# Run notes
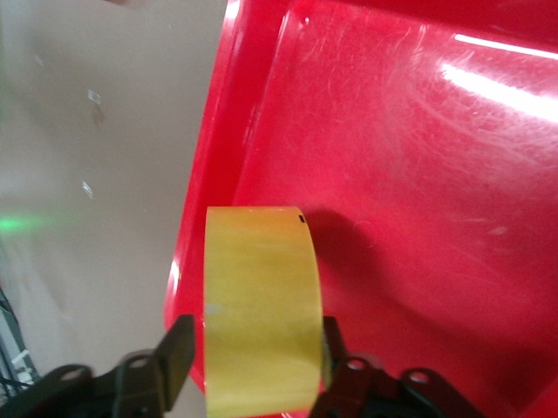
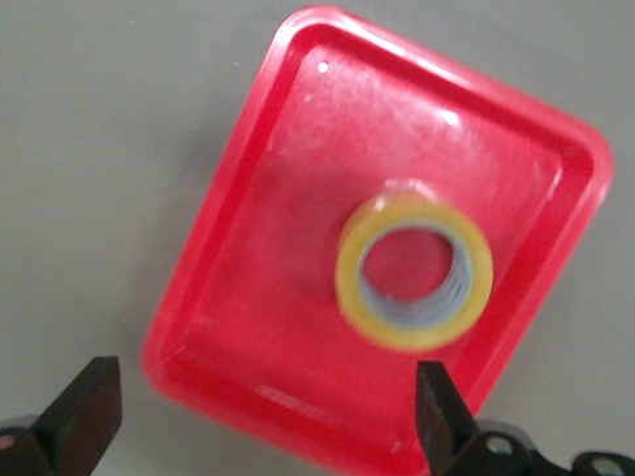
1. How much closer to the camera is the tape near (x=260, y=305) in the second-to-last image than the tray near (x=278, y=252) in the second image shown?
0.276 m
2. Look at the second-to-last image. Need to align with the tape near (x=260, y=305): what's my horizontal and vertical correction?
right by 0.002 m; up by 0.024 m
